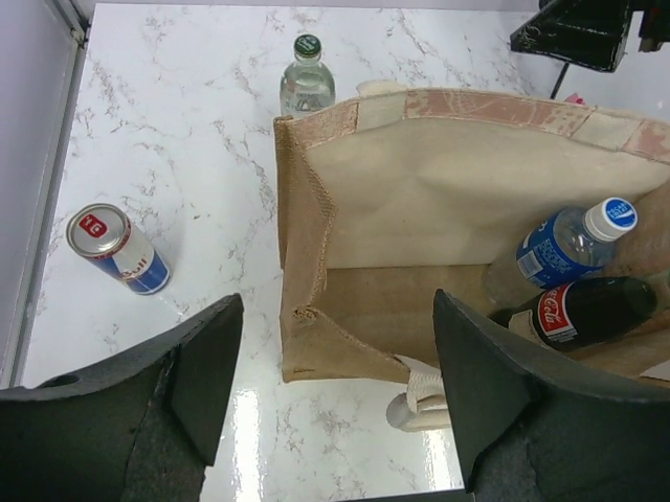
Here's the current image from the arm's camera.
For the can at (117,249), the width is 0.049 m.
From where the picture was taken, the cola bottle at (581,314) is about 0.335 m away.
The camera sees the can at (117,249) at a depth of 0.361 m.
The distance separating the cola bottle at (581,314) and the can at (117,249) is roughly 0.400 m.
